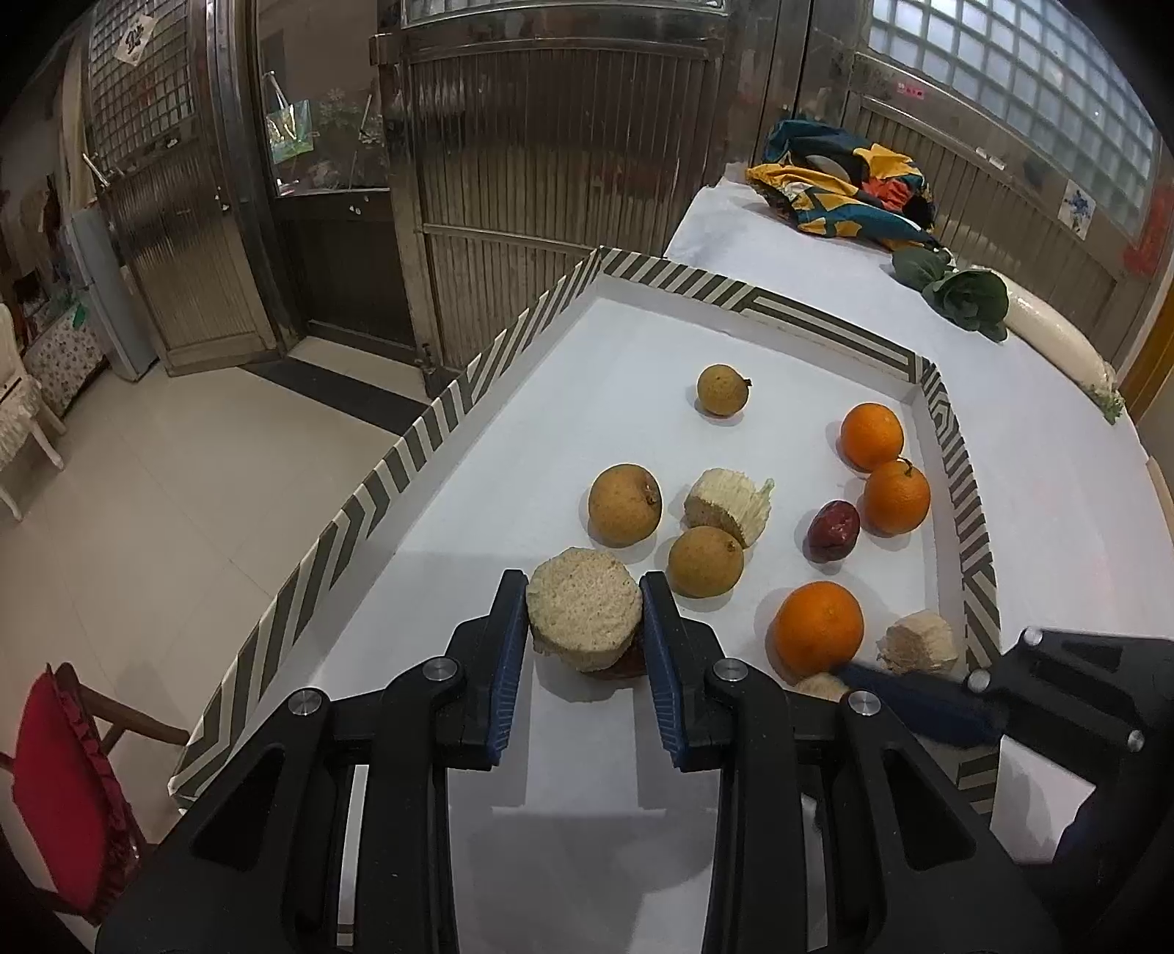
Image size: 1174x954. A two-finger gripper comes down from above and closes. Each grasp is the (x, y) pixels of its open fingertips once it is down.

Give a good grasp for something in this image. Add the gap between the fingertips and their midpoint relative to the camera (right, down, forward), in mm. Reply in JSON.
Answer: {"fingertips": [[613, 458], [632, 594]], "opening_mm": 59, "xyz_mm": [15, 15, 163]}

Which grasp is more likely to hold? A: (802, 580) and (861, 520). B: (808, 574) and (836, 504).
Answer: B

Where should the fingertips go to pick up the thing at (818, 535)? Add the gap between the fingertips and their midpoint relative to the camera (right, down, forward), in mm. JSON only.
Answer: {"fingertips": [[792, 506], [863, 575]], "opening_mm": 42, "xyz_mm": [100, 25, 163]}

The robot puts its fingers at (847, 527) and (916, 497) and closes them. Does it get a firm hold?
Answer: Yes

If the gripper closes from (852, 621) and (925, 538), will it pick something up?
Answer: No

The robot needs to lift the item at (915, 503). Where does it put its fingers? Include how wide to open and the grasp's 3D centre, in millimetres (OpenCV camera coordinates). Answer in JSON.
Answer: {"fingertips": [[845, 470], [924, 553]], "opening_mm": 54, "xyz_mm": [137, 15, 169]}

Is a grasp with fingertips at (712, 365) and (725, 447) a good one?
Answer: Yes

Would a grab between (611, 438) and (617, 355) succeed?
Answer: No

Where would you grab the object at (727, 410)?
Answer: [[688, 376], [754, 427]]

